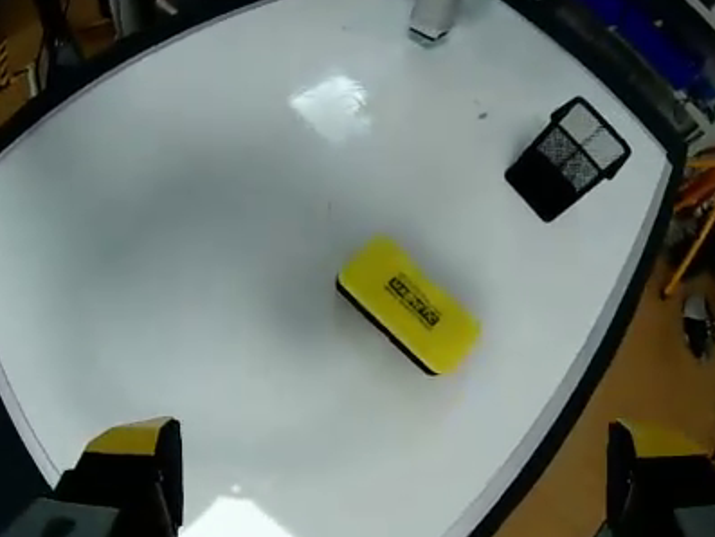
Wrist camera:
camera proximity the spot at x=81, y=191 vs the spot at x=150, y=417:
The spot at x=150, y=417
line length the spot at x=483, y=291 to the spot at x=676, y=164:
51.4 centimetres
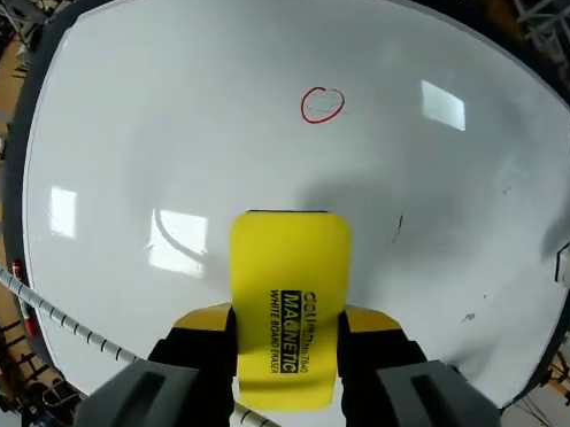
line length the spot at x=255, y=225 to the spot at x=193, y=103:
13.7 centimetres
